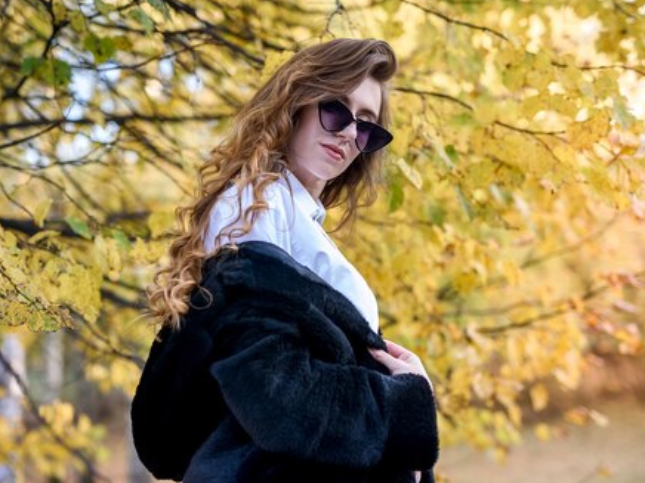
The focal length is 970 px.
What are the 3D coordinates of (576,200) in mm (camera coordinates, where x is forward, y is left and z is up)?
(3967, -1021, 167)

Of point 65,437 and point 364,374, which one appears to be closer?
point 364,374

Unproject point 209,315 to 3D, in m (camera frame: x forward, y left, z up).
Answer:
(2.00, 0.23, -0.15)

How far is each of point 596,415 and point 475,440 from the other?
1008 millimetres

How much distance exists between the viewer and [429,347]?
3903mm

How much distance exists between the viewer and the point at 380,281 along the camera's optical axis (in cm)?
384

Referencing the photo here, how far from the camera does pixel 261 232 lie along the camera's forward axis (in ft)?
6.80

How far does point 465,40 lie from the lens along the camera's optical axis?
329cm

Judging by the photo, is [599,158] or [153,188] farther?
[153,188]

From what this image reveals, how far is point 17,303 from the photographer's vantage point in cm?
220

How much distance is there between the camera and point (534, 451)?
16061 mm

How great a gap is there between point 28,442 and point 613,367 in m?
13.9

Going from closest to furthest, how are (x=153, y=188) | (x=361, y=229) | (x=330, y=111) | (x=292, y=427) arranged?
(x=292, y=427) < (x=330, y=111) < (x=361, y=229) < (x=153, y=188)

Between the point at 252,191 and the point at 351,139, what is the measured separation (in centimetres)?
36

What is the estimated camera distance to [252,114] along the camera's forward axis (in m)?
2.38

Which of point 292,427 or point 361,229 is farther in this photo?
point 361,229

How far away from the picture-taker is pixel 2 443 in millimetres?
5455

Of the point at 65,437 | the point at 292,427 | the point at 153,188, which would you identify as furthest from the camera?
the point at 153,188

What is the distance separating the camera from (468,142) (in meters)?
3.30

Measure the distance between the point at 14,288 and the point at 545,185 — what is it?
6.34ft

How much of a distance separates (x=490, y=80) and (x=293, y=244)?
3.21 meters

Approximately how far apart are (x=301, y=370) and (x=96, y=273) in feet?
3.97

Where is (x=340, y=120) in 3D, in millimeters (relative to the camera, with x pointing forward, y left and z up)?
(2348, -44, 293)
